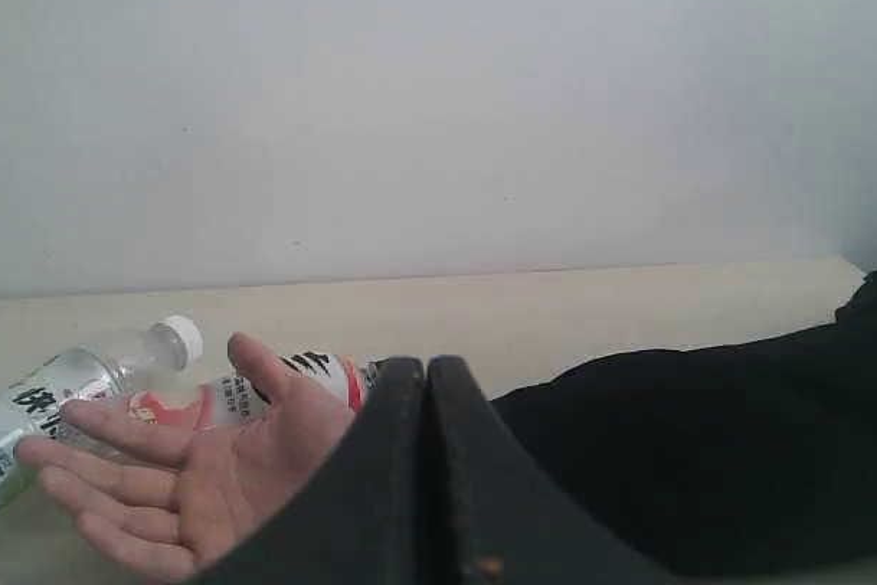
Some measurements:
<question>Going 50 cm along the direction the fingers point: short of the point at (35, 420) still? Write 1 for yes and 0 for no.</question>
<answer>0</answer>
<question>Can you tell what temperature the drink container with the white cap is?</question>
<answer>No, I can't tell its temperature from a photo.</answer>
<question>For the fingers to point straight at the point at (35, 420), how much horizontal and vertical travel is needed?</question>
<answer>left: 22.5 cm / down: 19.0 cm</answer>
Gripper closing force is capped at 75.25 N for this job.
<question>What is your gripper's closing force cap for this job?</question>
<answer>75.25 N</answer>
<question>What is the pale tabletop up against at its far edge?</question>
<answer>The far edge of the tabletop is next to a plain, light-coloured wall.</answer>
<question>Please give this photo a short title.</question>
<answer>Open Hand Beside Plastic Bottles</answer>
